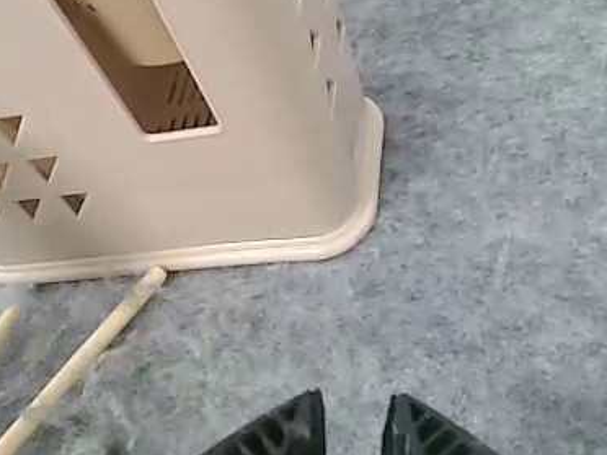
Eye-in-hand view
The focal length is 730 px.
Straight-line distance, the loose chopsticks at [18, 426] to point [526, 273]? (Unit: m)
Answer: 0.155 m
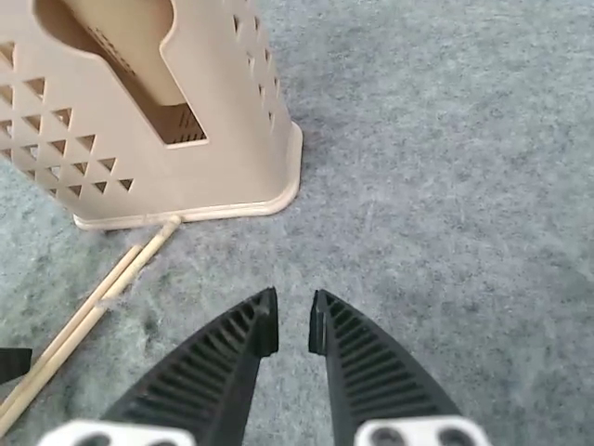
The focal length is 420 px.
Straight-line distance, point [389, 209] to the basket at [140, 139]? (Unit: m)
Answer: 0.126 m
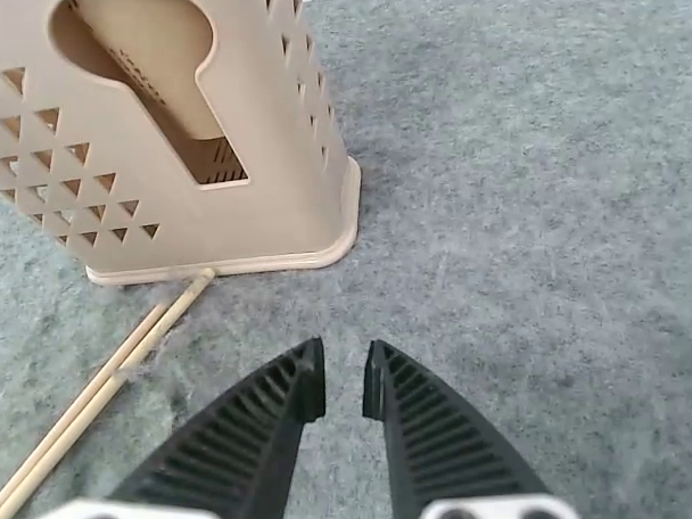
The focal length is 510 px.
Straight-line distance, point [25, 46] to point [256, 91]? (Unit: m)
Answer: 0.071 m
